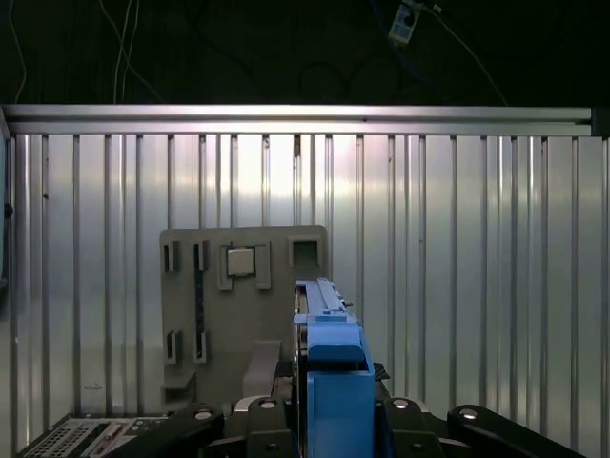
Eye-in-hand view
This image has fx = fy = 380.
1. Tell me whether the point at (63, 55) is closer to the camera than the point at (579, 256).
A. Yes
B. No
B
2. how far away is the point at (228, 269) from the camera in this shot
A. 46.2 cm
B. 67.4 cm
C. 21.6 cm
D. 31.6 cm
A
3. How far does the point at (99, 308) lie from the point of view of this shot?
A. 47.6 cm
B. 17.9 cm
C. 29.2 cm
A
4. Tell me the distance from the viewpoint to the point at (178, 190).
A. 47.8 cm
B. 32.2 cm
A
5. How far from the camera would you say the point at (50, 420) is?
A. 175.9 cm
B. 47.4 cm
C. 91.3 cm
B
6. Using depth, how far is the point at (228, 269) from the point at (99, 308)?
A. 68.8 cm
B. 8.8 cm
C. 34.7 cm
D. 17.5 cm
D
